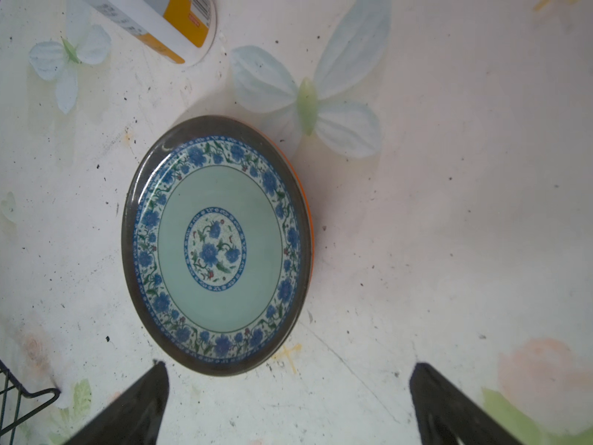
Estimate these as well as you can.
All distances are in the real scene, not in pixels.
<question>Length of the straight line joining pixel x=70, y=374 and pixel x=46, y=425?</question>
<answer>9.6 cm</answer>
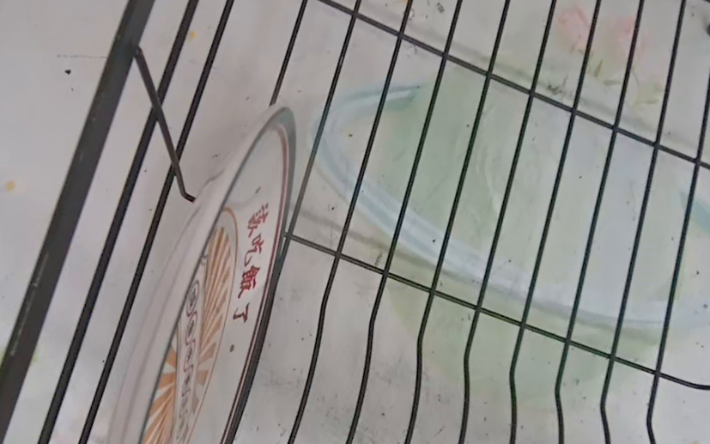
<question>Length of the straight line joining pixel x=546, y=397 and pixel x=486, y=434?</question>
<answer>4.1 cm</answer>
